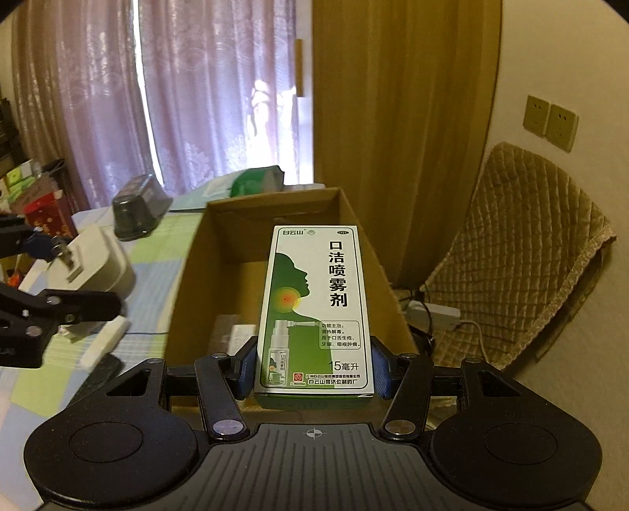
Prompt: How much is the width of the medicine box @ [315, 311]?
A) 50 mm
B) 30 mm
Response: A

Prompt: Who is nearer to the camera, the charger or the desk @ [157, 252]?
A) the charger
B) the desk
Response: A

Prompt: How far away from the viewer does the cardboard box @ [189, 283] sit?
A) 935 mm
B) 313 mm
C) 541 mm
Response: B

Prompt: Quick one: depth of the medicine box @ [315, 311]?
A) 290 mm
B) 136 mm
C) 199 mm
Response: B

